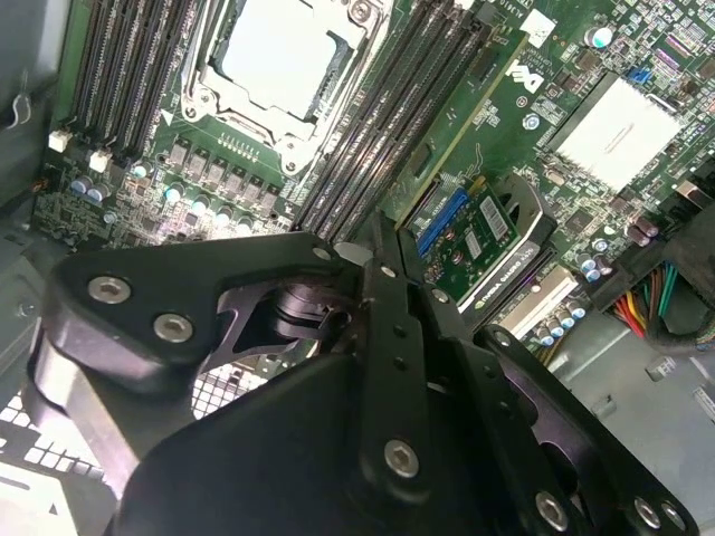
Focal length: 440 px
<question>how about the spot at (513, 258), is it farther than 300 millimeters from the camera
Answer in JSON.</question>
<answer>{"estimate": false}</answer>
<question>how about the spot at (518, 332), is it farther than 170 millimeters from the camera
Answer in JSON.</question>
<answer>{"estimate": true}</answer>
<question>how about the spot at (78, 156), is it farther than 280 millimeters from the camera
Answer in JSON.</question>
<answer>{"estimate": false}</answer>
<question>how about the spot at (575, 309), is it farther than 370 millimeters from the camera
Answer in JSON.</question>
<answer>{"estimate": false}</answer>
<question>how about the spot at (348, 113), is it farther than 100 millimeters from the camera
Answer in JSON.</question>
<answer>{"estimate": true}</answer>
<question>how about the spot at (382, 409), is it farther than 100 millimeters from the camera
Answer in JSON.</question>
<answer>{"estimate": false}</answer>
